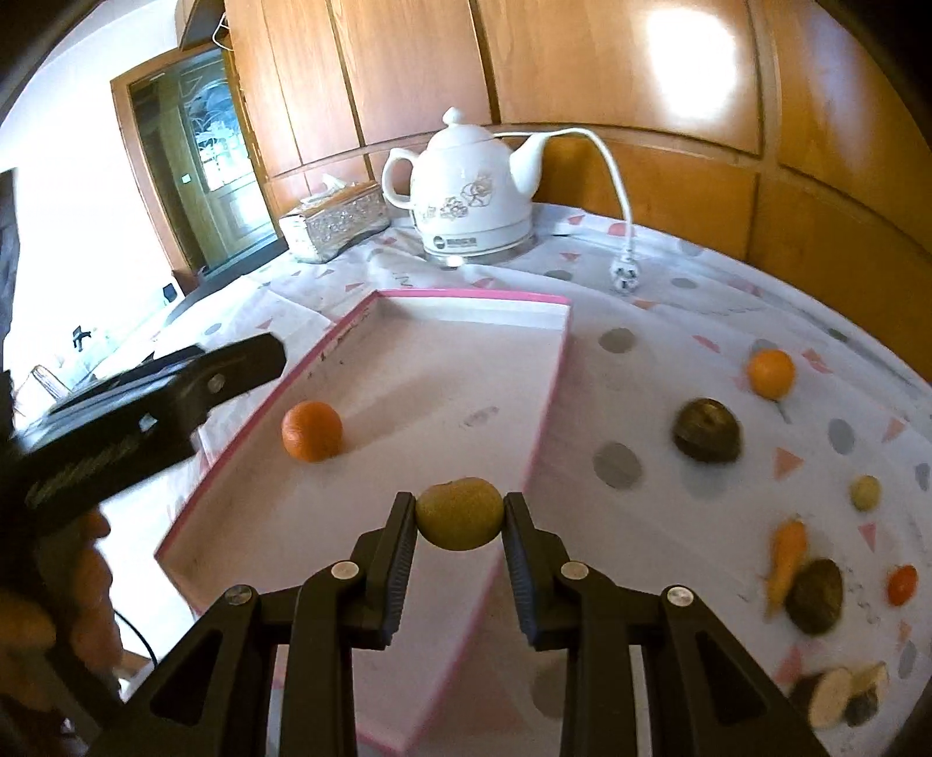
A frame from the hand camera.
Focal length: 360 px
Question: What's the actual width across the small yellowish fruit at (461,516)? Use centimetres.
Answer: 2.7

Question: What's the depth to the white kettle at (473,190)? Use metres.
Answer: 0.338

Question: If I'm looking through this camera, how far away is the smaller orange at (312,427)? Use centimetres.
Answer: 20.0

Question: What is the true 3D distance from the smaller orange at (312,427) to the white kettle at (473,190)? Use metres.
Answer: 0.300

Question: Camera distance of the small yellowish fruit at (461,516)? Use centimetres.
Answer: 10.1

